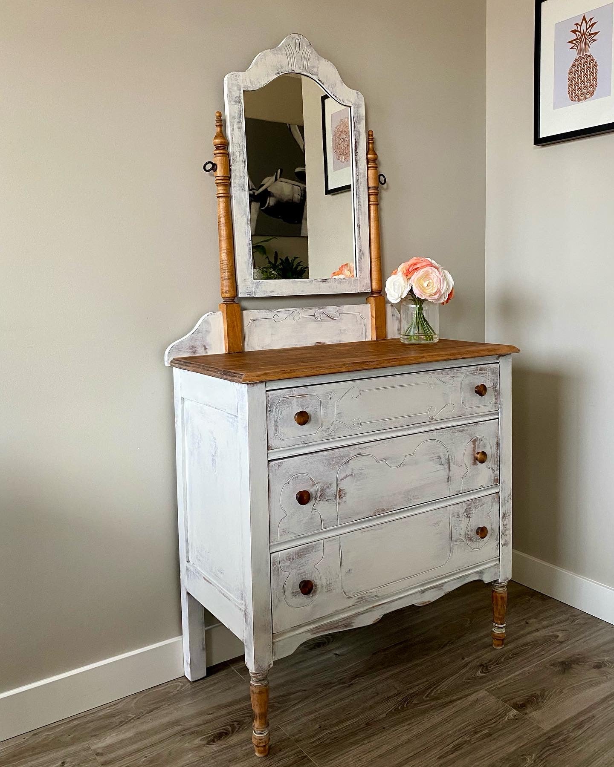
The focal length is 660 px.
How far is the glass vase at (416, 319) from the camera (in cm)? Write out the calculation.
Edge pixels: (413, 295), (413, 343)
Real size ≈ 15.6 cm
Apparent size = 343 - 295 = 48 px
Depth = focal length * real size / apparent size = 660 * 15.6 / 48 = 214.5 cm
